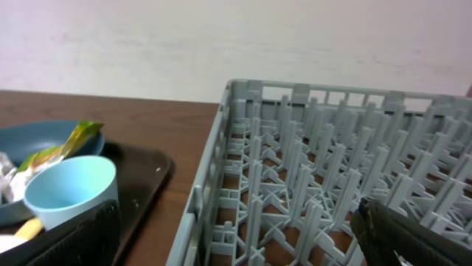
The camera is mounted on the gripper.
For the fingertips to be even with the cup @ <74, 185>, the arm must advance 5.4 inches.
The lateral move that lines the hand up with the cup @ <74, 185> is 6.8 inches left.
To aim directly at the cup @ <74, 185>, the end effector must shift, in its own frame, down.
